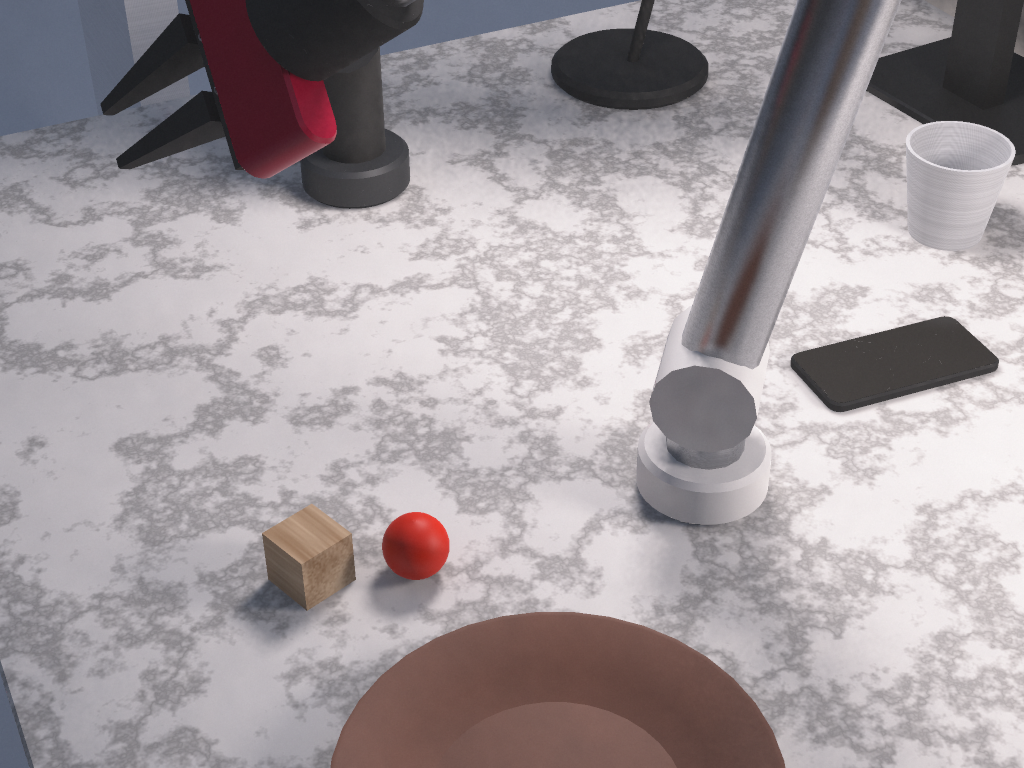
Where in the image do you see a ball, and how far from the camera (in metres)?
(415,545), 0.959 metres

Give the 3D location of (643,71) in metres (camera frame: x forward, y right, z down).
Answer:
(1.516, 0.126, -0.300)

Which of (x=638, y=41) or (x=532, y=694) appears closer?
(x=532, y=694)

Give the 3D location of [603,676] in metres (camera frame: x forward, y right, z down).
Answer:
(0.907, 0.053, 0.168)

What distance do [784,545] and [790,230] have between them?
0.720 ft

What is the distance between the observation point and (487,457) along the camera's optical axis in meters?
1.081

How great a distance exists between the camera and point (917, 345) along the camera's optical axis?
1.169m

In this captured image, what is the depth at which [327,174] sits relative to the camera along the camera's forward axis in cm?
133.1

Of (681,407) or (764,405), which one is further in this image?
(764,405)

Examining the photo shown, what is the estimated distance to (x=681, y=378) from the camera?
96.4 centimetres

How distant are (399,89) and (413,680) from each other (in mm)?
783

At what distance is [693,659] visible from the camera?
35.39 inches

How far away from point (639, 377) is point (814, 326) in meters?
0.152

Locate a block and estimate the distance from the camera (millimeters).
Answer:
(309, 556), 947 millimeters

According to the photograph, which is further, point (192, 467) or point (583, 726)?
point (192, 467)

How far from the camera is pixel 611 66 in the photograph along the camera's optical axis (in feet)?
5.004

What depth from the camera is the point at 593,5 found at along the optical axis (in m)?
3.652

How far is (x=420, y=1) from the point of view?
891mm

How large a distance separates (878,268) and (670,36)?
0.424m
